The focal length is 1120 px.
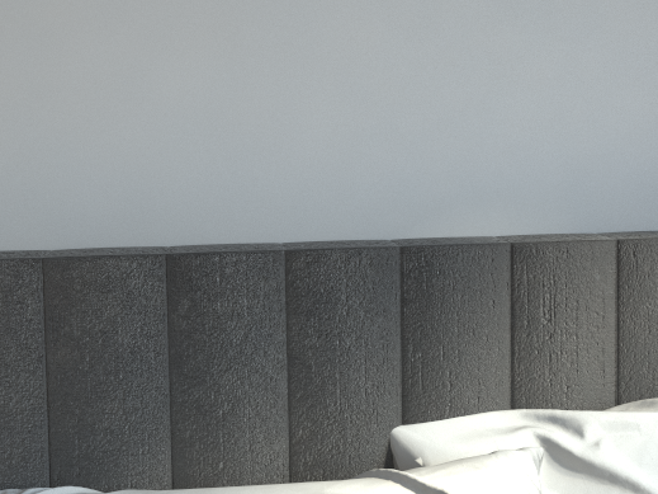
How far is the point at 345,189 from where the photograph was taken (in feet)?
5.91

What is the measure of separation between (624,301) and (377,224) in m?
0.41

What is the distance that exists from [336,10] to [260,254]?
1.38 ft

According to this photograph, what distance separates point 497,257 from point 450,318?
11 cm

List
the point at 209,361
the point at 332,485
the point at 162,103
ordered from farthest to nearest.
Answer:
the point at 162,103 > the point at 209,361 > the point at 332,485

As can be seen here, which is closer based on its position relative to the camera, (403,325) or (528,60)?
(403,325)

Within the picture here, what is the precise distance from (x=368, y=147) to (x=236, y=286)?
1.09 ft

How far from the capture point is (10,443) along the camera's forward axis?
1.63 meters

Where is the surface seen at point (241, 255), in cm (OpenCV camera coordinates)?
(-12, 1, 163)

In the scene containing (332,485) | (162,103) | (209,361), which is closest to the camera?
(332,485)

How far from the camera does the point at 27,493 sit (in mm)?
1570

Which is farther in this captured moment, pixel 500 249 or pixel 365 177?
pixel 365 177

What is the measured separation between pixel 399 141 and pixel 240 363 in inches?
17.4

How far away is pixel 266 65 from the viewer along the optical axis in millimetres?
1767

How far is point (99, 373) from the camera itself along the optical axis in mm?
1626

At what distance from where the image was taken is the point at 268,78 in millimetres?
1769

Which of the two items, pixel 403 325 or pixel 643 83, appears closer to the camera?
pixel 403 325

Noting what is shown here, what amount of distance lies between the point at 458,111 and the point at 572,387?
1.56 feet

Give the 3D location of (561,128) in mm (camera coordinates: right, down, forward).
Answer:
(383, -194, 1827)

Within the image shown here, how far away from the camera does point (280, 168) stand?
179 cm

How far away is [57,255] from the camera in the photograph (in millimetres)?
1622

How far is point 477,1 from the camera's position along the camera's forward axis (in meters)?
1.79

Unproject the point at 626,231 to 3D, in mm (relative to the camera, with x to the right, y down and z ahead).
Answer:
(482, -24, 1792)
